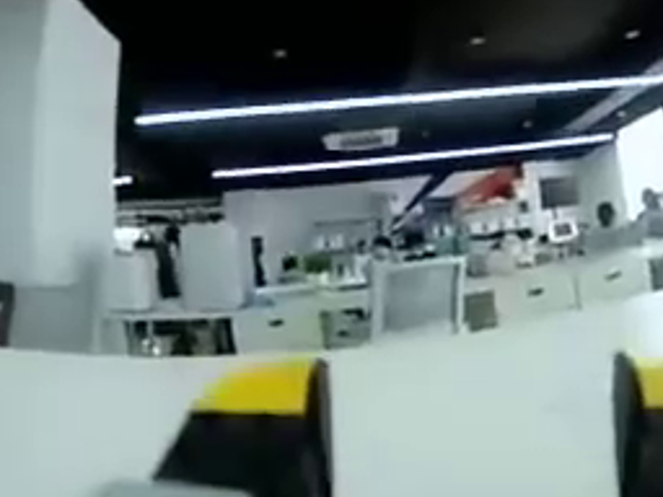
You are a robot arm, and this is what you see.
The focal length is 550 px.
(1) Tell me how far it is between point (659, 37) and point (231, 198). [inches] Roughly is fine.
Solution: That's roughly 177in.
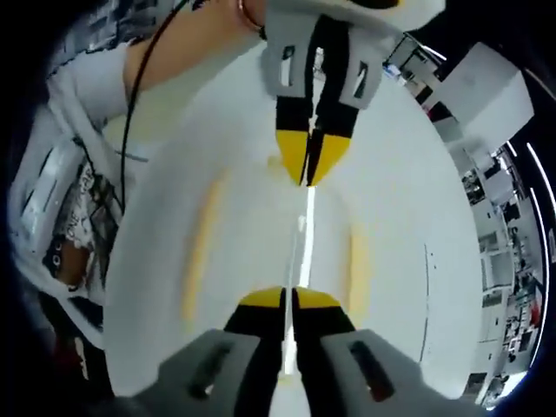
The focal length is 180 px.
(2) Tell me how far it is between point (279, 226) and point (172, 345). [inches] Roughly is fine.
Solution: That's roughly 8in.
